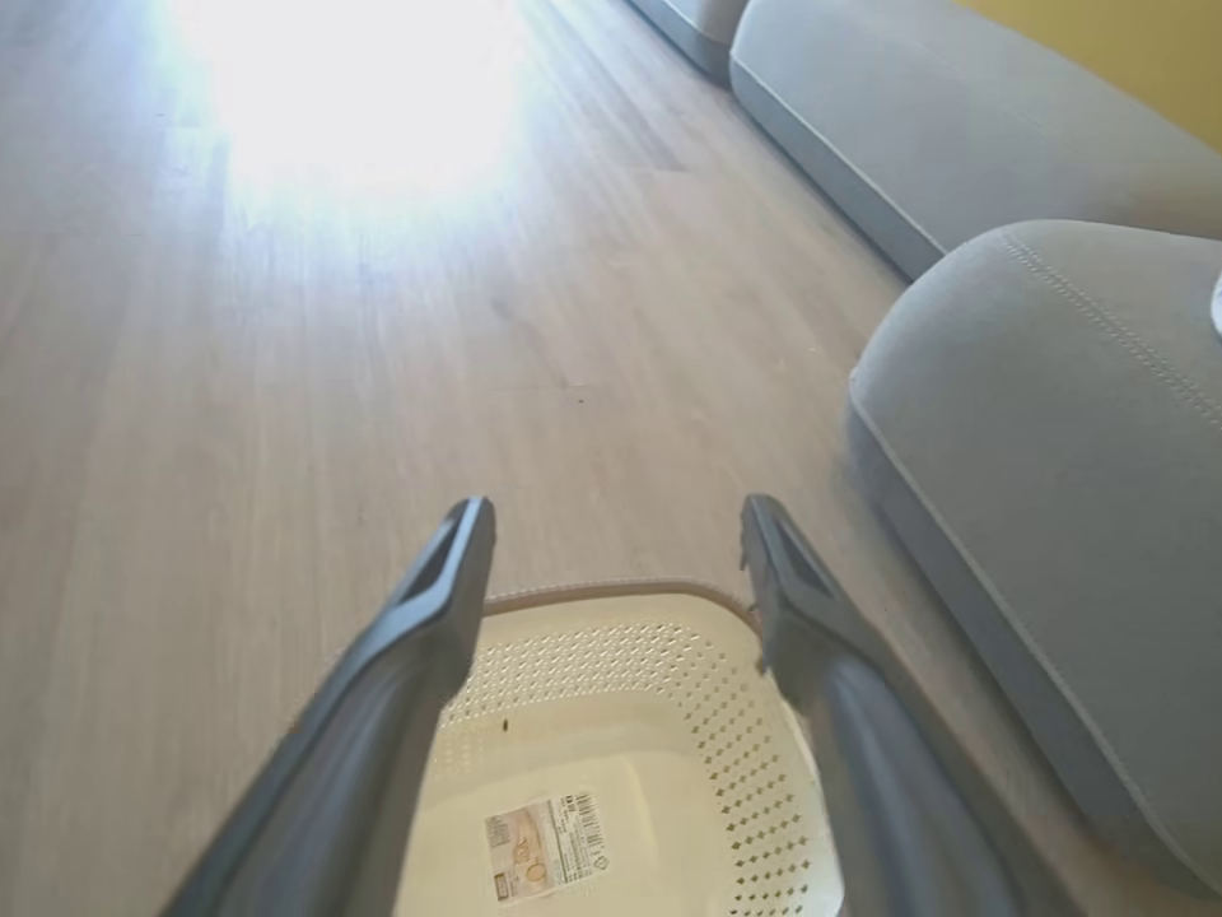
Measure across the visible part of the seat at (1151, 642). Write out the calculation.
True size ≈ 53.9 cm
Edges: (1151, 232), (1151, 864)
Size in pixels = 864 − 232 = 632 px
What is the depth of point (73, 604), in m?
0.476
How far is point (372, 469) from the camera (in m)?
0.623
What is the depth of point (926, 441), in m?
0.613
